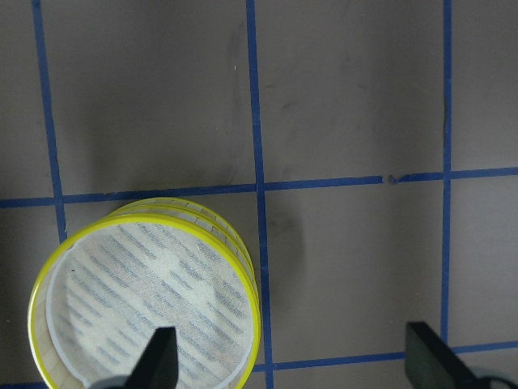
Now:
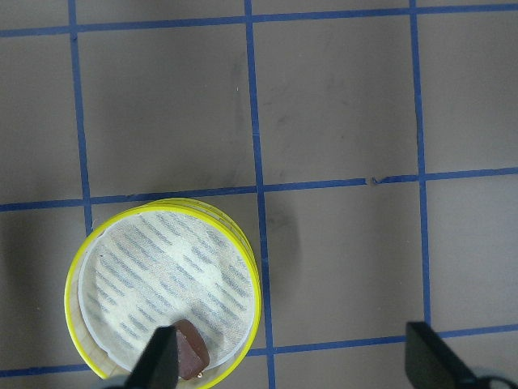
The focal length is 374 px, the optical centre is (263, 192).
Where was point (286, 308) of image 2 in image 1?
[287, 320]
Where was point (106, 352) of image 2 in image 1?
[81, 382]
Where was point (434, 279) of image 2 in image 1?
[454, 290]
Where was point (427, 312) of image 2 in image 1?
[444, 326]
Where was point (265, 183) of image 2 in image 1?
[266, 181]
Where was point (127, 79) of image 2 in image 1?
[102, 54]
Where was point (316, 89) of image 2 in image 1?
[329, 70]
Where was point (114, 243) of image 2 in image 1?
[88, 256]
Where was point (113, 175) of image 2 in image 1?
[88, 170]
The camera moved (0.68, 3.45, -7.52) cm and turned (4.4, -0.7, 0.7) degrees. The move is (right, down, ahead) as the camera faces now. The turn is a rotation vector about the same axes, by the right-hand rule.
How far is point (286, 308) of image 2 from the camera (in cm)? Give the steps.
In image 1: (287, 320)
Lens distortion: small
With the camera's turn undone = (287, 320) rotated by (-4.4, 0.7, -0.7) degrees = (294, 353)
Disparity in y = 353 - 308 = 45 px
Pixels from centre = 353 - 192 = 161 px
Depth = (focal length * move down - pixels from centre * move ahead) / disparity = (374 * 3.45 - 161 * (-7.52)) / 45 = (1290.3 - (-1210.72)) / 45 = 2501.02 / 45 = 55.6 cm
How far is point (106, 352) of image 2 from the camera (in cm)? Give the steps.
In image 1: (81, 382)
Lens distortion: small
With the camera's turn undone = (81, 382) rotated by (-4.4, 0.7, -0.7) degrees = (81, 421)
Disparity in y = 421 - 352 = 69 px
Pixels from centre = 421 - 192 = 229 px
Depth = (focal length * move down - pixels from centre * move ahead) / disparity = (374 * 3.45 - 229 * (-7.52)) / 69 = (1290.3 - (-1722.08)) / 69 = 3012.38 / 69 = 43.7 cm
